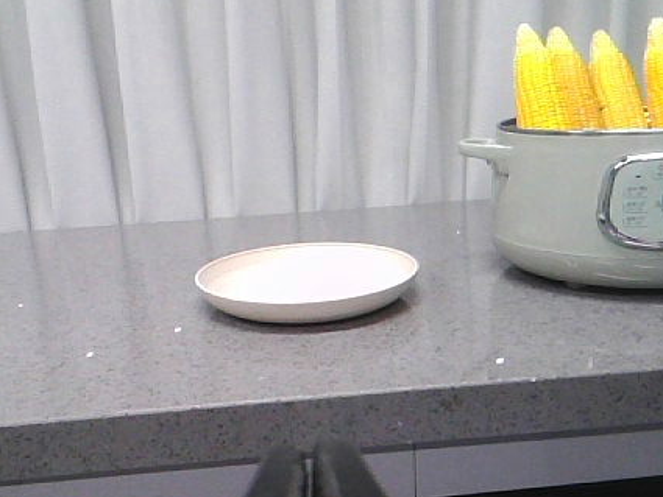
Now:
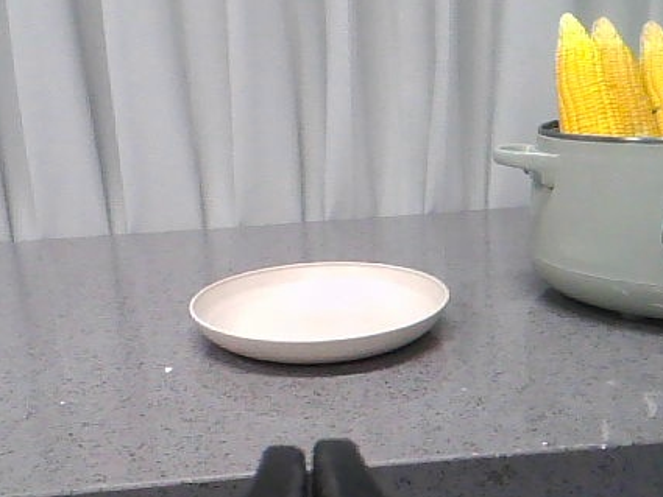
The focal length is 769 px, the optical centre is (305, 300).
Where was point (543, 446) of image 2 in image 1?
[485, 380]
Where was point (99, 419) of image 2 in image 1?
[121, 366]
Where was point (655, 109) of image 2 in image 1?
[602, 107]
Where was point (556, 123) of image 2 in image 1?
[514, 120]
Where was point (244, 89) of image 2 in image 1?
[242, 91]
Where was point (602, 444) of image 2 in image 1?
[533, 378]
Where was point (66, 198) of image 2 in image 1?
[79, 191]
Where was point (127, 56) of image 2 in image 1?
[135, 62]
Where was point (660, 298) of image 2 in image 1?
[595, 267]
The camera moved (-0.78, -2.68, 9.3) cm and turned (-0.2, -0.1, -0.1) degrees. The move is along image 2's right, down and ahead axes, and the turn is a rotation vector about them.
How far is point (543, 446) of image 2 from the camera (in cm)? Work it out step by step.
Same point in image 1: (485, 380)
Lens distortion: small
With the camera's turn undone = (485, 380) rotated by (0.2, 0.1, 0.1) degrees = (486, 378)
Shift in y = 378 - 446 = -68 px
Pixels from centre = 378 - 300 = 78 px
Depth = (focal length * move down - pixels from centre * move ahead) / shift = (769 * (-2.68) - 78 * 9.3) / (-68) = (-2060.92 - 725.4) / (-68) = -2786.32 / (-68) = 41.0 cm
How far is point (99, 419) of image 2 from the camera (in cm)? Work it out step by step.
Same point in image 1: (121, 366)
Lens distortion: small
With the camera's turn undone = (121, 366) rotated by (0.2, 0.1, 0.1) degrees = (122, 363)
Shift in y = 363 - 419 = -56 px
Pixels from centre = 363 - 300 = 63 px
Depth = (focal length * move down - pixels from centre * move ahead) / shift = (769 * (-2.68) - 63 * 9.3) / (-56) = (-2060.92 - 585.9) / (-56) = -2646.82 / (-56) = 47.3 cm
